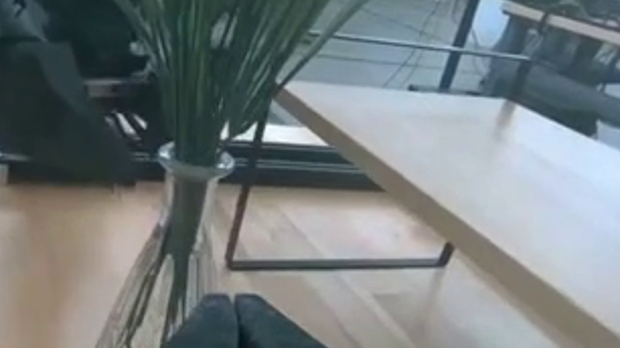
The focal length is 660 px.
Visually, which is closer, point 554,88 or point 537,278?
point 537,278

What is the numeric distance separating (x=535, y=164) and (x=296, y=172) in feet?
1.026

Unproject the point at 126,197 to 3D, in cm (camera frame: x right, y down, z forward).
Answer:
(-16.1, 2.0, 56.2)

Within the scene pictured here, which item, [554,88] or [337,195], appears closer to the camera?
[337,195]

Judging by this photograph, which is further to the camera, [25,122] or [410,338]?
[410,338]

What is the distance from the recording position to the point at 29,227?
471 mm

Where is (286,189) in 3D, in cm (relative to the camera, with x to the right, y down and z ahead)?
(-2.6, 1.5, 66.4)

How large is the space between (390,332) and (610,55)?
3.545 m

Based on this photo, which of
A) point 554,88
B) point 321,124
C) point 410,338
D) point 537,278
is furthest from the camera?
point 554,88

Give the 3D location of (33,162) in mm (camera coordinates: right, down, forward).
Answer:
(-242, -11, 547)

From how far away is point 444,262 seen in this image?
1.957ft

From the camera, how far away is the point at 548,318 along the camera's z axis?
0.816ft

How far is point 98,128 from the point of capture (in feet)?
0.969

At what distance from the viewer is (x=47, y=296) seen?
39.7cm

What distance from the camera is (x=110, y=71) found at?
33.6 centimetres

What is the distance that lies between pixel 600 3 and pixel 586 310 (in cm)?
386.5

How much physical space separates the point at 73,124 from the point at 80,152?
0.014 meters

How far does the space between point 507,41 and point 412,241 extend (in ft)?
12.006

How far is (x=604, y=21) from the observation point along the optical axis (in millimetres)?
3666

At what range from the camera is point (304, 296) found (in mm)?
485

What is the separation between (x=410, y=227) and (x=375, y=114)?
253mm

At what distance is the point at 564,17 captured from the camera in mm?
3711

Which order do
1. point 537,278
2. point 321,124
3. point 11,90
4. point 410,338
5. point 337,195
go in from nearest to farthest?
1. point 537,278
2. point 11,90
3. point 321,124
4. point 410,338
5. point 337,195
